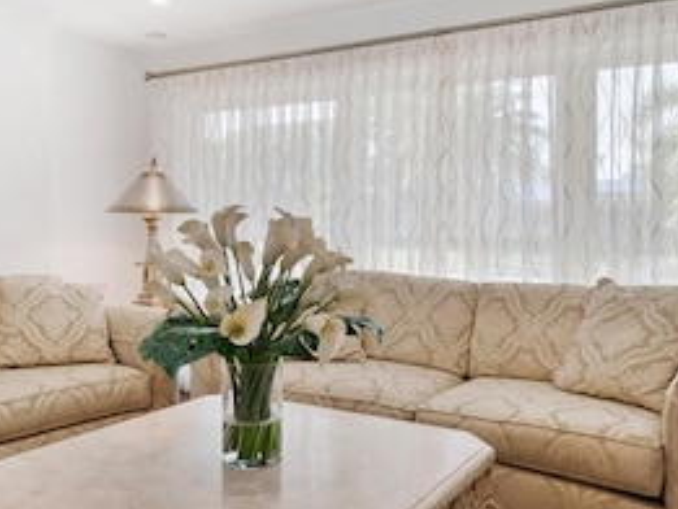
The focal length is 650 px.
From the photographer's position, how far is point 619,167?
3.04m

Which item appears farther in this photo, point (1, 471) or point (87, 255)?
point (87, 255)

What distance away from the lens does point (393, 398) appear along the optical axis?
2.66 m

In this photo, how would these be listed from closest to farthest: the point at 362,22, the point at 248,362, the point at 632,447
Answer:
the point at 248,362
the point at 632,447
the point at 362,22

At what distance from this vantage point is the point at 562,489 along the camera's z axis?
7.50 ft

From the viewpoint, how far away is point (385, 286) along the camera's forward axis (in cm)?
336

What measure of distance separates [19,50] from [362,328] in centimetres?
319

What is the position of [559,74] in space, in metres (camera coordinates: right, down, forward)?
(1.10, -0.91, 3.17)

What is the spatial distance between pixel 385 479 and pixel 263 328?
0.46 meters

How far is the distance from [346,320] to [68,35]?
345 cm

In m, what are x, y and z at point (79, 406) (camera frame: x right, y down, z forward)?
(-1.14, 0.66, 2.96)

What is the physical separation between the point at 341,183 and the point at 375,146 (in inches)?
12.0

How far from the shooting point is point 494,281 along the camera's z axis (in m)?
3.27

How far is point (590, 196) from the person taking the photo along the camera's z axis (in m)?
3.11

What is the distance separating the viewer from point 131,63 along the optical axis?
458 centimetres

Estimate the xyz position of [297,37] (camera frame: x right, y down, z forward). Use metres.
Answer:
(-0.26, -1.38, 4.06)

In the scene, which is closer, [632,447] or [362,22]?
[632,447]

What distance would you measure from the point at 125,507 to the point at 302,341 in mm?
513

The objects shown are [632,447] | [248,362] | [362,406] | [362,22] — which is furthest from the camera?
[362,22]

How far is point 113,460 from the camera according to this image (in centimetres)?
168

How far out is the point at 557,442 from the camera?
7.44ft

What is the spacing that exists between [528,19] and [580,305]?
1457 millimetres
